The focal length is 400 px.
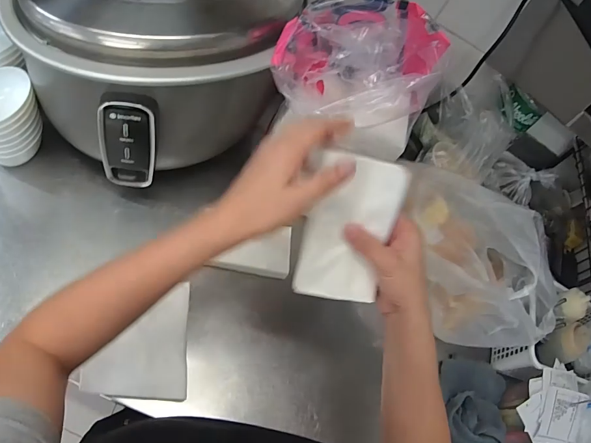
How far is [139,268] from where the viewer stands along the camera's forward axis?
0.954 ft

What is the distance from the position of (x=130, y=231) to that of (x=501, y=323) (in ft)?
1.822

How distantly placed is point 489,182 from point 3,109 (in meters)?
0.864

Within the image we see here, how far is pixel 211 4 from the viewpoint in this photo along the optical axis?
40.7 centimetres

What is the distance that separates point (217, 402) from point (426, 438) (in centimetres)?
26.6

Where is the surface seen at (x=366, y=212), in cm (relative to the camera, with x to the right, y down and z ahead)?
(6.5, -0.8, 36.0)

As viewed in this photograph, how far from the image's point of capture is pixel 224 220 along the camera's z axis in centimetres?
30.9

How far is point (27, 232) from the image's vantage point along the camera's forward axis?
0.476 meters

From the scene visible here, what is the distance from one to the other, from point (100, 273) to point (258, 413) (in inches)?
12.06

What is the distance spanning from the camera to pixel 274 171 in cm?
31.1

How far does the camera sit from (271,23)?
420 millimetres

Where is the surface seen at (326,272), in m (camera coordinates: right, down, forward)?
(0.029, 0.047, 0.374)

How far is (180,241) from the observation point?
0.302 meters

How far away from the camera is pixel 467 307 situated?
0.540 metres

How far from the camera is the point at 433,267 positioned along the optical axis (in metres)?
0.536

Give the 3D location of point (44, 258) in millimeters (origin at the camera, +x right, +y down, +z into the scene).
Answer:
(-344, 51, 473)
